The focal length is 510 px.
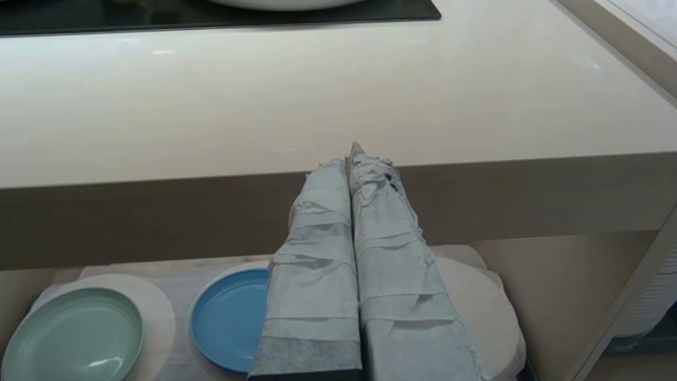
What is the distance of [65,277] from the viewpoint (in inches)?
33.89

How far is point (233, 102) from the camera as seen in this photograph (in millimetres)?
455

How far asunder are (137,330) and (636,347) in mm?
771

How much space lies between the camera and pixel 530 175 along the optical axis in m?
0.417

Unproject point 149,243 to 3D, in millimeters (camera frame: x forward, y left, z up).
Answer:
(410, 158, -44)

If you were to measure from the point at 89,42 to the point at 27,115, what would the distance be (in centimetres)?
14.5

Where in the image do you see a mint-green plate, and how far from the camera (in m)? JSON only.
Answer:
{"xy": [72, 350], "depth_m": 0.701}

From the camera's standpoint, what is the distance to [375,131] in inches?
16.91

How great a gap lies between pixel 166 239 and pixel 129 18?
317mm

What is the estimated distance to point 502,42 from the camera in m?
0.564

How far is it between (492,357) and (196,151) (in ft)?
1.774

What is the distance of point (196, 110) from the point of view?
0.444 meters

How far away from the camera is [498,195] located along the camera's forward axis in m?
0.427

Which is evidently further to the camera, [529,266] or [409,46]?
[529,266]

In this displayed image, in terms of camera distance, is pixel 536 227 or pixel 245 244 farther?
pixel 536 227

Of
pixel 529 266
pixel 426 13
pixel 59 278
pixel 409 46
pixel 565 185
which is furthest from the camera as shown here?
pixel 59 278

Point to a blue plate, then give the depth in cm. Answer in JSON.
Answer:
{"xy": [230, 316], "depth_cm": 76.0}

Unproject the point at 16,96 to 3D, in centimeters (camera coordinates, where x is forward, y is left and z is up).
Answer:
(45.0, 30.0, 8.7)

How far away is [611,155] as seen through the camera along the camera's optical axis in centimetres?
41.6
